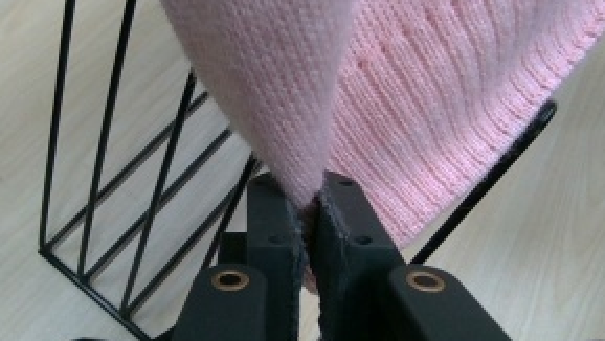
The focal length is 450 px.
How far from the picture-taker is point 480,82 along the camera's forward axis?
0.128 metres

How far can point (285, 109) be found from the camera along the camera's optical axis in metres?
0.084

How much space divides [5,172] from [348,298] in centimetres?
27.0

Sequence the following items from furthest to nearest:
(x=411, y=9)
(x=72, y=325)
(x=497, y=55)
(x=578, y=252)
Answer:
(x=578, y=252) > (x=72, y=325) > (x=497, y=55) > (x=411, y=9)

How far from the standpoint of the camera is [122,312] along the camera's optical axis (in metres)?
0.230

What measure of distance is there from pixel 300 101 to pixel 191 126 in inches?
9.20

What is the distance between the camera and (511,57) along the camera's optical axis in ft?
0.447

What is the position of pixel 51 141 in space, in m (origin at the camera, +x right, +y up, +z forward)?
(-0.117, 0.014, 0.200)

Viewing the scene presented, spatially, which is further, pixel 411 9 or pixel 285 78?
pixel 411 9

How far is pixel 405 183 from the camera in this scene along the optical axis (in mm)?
125

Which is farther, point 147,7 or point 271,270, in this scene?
point 147,7

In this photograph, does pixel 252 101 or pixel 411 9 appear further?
pixel 411 9

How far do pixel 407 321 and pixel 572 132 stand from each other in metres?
0.348

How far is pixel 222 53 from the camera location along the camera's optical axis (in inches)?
3.03

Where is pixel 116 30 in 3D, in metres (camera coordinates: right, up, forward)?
(-0.142, 0.107, 0.333)

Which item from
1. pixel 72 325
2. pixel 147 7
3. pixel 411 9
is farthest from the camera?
pixel 147 7

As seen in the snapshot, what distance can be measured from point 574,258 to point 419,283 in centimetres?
28.0

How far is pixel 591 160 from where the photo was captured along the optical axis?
1.136 ft

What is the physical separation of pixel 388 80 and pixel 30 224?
237 millimetres

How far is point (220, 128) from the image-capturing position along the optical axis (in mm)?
307

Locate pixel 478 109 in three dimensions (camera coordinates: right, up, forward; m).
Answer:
(0.046, 0.016, 0.126)

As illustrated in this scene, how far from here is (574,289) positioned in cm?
29.5

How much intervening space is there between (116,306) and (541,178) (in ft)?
0.954
